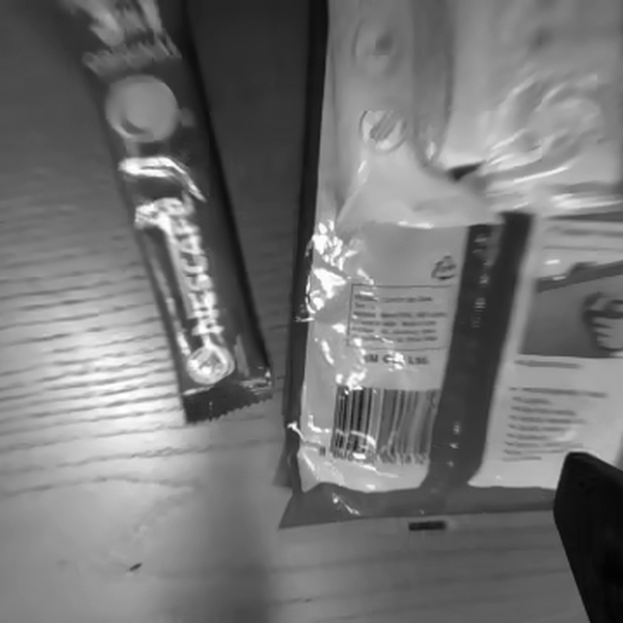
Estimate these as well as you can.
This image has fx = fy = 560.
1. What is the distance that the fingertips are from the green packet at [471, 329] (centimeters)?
~12.3 cm
